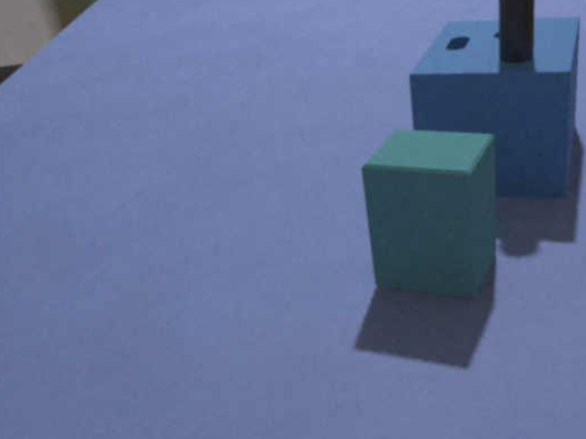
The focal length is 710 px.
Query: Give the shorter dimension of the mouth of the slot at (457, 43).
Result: approx. 1.0cm
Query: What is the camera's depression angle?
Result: approx. 27°
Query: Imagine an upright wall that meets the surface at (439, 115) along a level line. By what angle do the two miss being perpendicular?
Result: approx. 90°
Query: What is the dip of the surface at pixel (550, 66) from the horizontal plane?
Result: approx. 1°
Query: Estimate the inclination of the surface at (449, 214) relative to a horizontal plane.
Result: approx. 90°
